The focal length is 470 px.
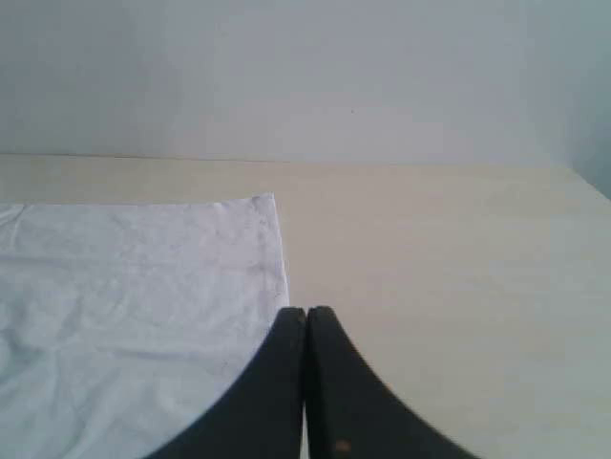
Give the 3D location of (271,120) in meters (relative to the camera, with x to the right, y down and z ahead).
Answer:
(-0.044, -0.125, 0.643)

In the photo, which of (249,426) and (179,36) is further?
(179,36)

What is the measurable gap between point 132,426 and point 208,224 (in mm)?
250

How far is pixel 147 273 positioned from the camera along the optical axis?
44.8 cm

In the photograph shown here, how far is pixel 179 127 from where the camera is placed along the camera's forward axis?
2.128 feet

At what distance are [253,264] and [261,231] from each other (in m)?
0.06

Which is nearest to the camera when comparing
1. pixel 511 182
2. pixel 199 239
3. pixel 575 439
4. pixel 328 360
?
pixel 328 360

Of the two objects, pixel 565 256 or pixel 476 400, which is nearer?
pixel 476 400

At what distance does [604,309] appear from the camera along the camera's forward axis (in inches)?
17.13

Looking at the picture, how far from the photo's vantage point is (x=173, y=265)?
461 mm

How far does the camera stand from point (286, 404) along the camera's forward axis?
0.07 metres

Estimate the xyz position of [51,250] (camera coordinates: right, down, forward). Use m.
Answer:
(-0.251, 0.038, 0.472)

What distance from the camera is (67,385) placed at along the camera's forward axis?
1.107ft

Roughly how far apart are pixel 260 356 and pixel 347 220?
1.518ft

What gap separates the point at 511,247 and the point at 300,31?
35.0 centimetres

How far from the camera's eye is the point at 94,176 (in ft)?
2.04

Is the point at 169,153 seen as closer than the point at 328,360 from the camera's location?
No

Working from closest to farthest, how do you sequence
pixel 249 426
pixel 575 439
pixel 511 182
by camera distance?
pixel 249 426, pixel 575 439, pixel 511 182

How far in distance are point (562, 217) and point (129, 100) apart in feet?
1.87

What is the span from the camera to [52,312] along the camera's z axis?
39.7 centimetres

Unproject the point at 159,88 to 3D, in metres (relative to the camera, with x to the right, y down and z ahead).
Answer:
(-0.187, -0.160, 0.614)

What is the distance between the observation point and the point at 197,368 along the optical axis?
0.35 metres

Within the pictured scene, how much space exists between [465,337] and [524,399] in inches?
2.57
